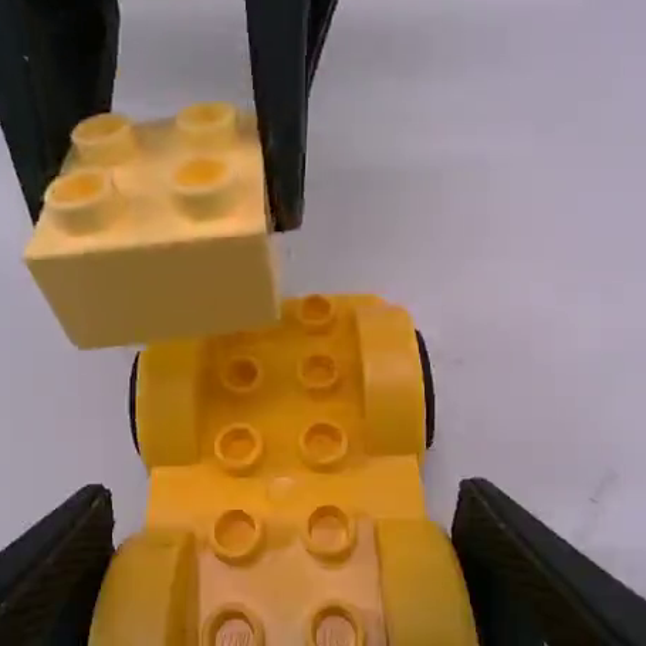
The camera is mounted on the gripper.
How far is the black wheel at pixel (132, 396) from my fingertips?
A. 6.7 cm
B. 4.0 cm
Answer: B. 4.0 cm
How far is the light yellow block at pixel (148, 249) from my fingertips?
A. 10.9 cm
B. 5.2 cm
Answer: B. 5.2 cm
